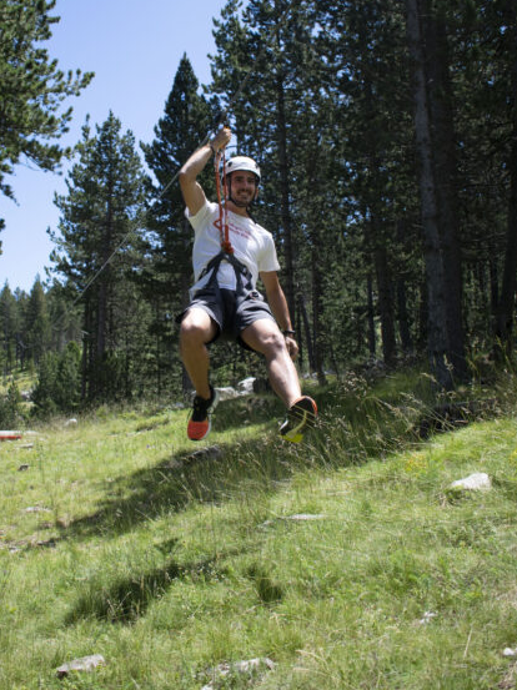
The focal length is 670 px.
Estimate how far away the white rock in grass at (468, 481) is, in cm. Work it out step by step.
Edges: (451, 483), (491, 481)
Actual size: about 22.8 cm
Apparent size = sqrt((491 - 451)^2 + (483 - 481)^2) = 40 px
Distance from the camera = focal length * actual size / apparent size = 670 * 22.8 / 40 = 381.9 cm
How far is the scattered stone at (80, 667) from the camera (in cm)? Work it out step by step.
Edges: (55, 672), (104, 660)
Actual size: about 21.8 cm
Apparent size = sqrt((104 - 55)^2 + (672 - 660)^2) = 50 px
Distance from the camera = focal length * actual size / apparent size = 670 * 21.8 / 50 = 292.1 cm
